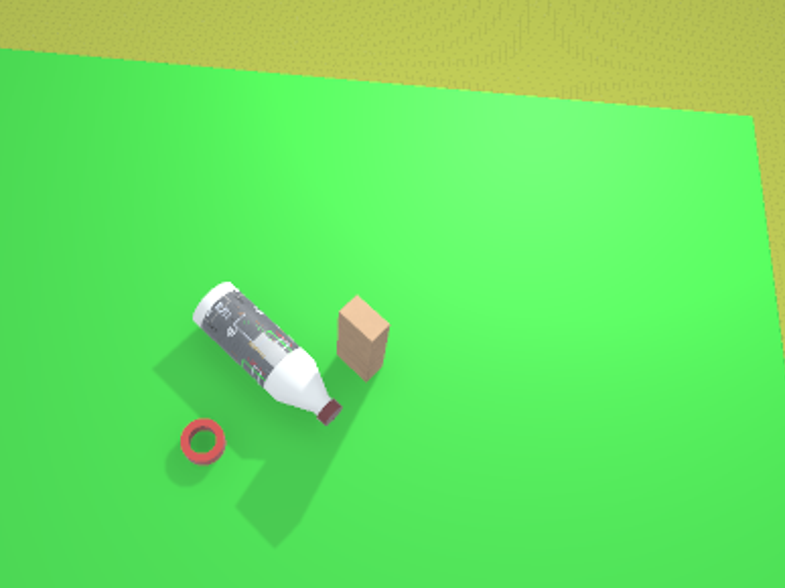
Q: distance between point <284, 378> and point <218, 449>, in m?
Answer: 0.112 m
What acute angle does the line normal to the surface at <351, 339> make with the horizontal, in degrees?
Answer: 1 deg
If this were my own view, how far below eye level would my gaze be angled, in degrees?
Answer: 66 deg
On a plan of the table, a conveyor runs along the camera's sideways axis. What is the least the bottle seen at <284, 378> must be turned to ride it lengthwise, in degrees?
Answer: 42 deg
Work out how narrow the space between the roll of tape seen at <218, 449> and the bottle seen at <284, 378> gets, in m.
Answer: 0.066 m
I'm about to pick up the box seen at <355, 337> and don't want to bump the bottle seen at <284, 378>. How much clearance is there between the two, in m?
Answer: 0.033 m
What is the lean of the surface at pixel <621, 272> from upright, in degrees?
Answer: 90 deg
